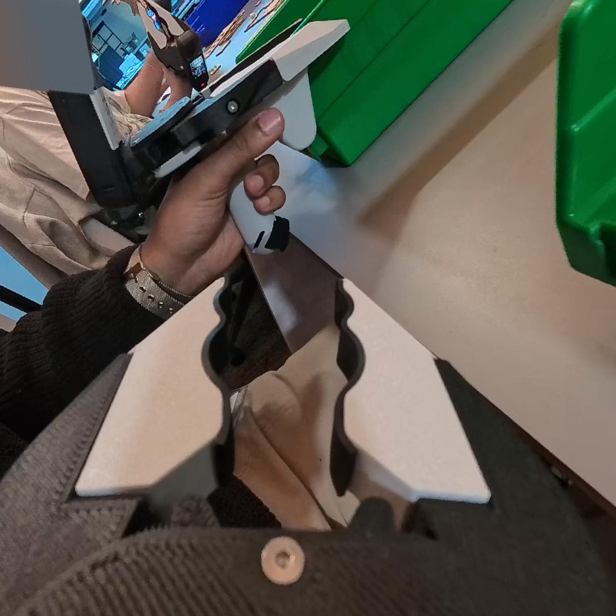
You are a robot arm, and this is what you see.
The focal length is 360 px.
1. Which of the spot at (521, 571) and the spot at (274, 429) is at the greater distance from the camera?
The spot at (274, 429) is further.
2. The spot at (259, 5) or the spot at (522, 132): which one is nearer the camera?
The spot at (522, 132) is in front.
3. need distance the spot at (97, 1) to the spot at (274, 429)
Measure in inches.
Just about 234.8 in.
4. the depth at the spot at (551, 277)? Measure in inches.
Roughly 6.3 in from the viewpoint.
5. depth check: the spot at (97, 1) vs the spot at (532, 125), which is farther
The spot at (97, 1) is more distant.
